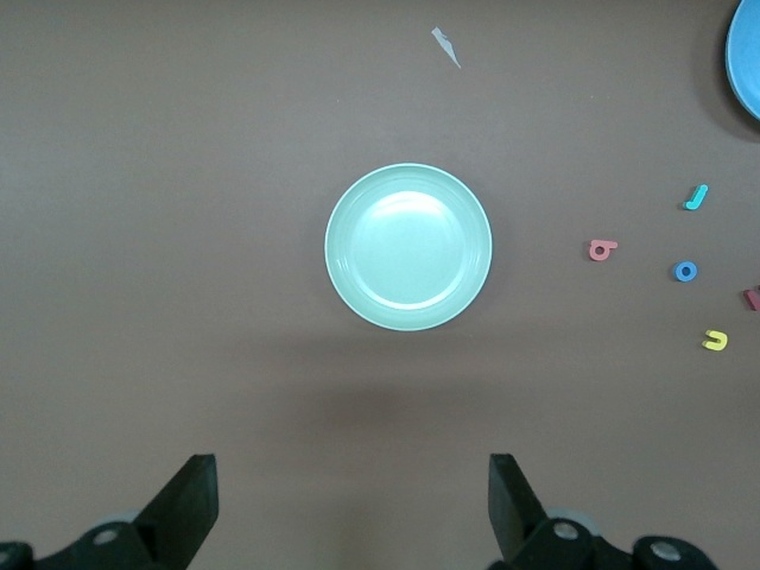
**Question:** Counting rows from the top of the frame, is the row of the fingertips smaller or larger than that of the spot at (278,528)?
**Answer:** Smaller.

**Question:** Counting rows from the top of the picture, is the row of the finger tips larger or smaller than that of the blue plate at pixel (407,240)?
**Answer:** Larger.

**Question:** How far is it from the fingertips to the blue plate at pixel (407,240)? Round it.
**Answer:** 0.42 m.

